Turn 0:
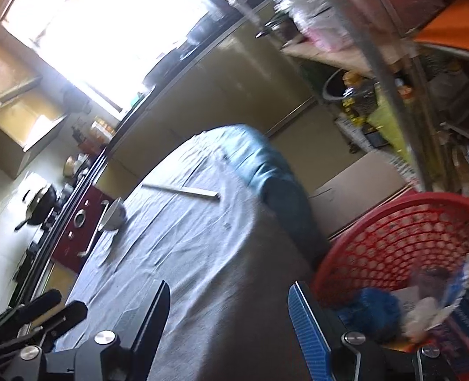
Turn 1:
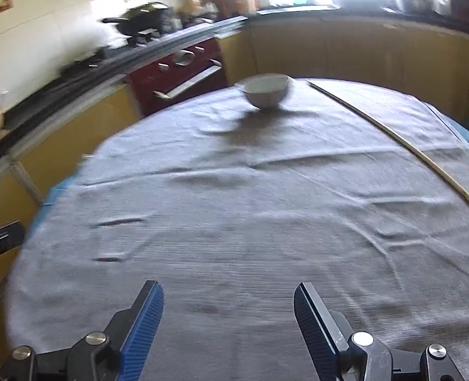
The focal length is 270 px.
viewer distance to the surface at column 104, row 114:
70 cm
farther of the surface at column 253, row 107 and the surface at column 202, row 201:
the surface at column 253, row 107
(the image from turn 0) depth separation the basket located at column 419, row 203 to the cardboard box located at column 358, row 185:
24 cm
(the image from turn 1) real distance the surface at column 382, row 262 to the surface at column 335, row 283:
6 cm
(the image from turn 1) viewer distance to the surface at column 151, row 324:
10 cm
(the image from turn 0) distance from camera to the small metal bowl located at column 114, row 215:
75 cm
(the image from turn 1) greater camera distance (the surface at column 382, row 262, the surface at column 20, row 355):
the surface at column 382, row 262
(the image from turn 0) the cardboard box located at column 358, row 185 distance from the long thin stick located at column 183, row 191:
36 cm
